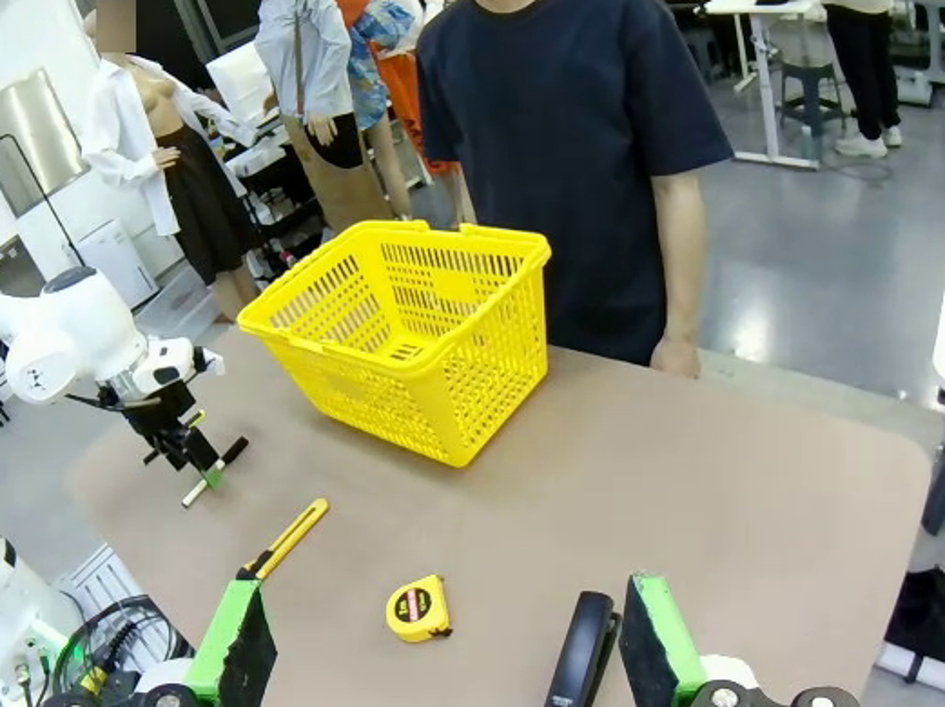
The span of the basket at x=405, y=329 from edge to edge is 0.34 m.
